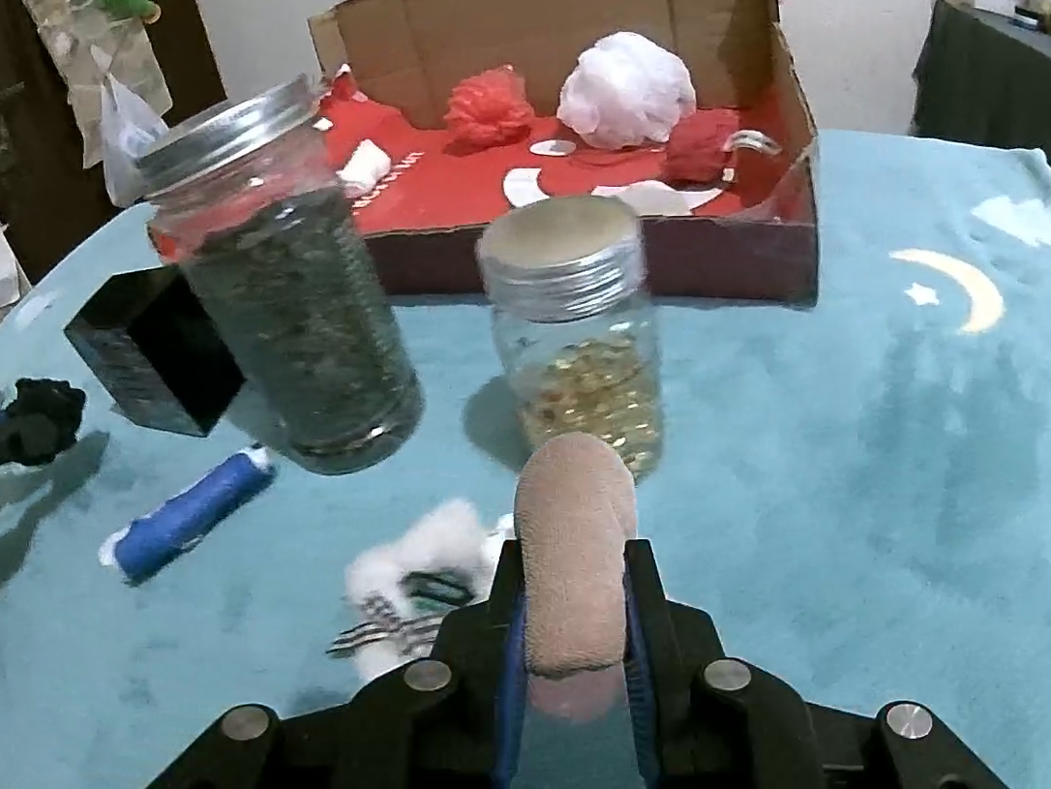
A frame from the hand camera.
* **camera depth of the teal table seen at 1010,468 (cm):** 15.5
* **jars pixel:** 285,294
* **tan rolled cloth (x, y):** 576,554
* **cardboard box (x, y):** 733,261
